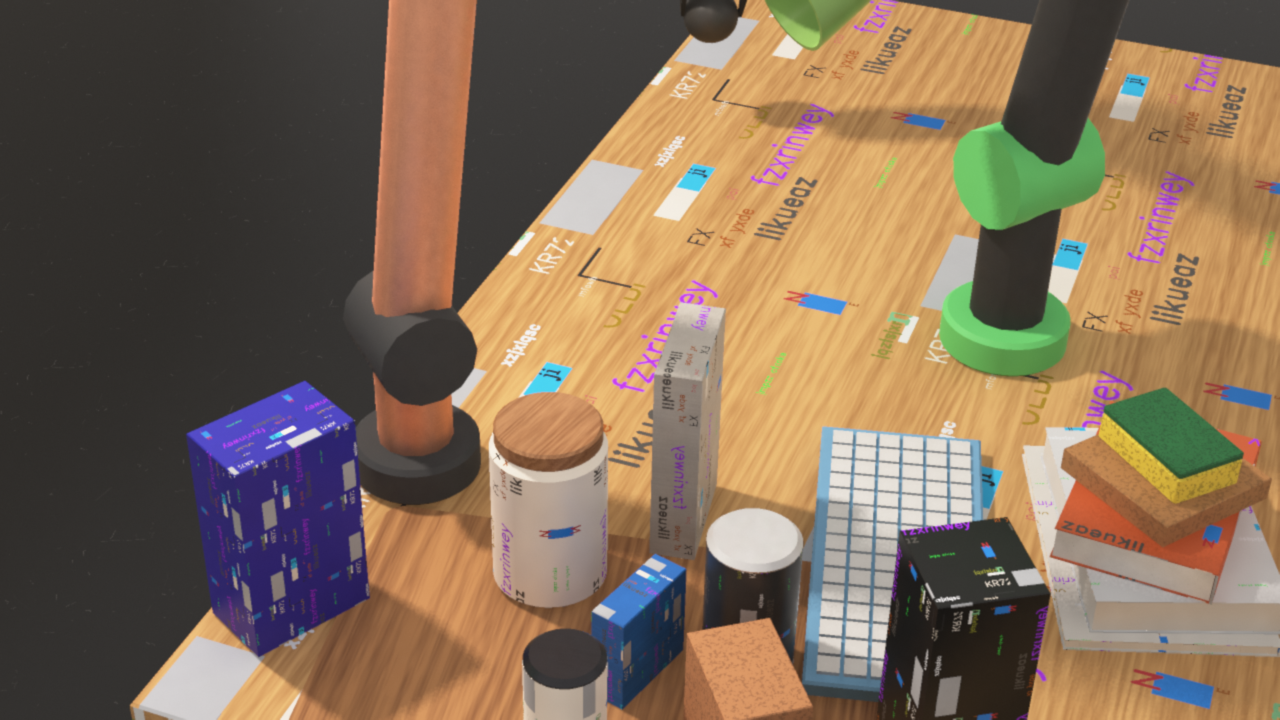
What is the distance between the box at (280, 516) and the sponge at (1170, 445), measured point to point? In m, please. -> 0.64 metres.
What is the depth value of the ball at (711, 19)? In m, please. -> 1.96 metres.
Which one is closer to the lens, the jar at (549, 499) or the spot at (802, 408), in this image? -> The jar at (549, 499).
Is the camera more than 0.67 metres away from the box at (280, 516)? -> Yep.
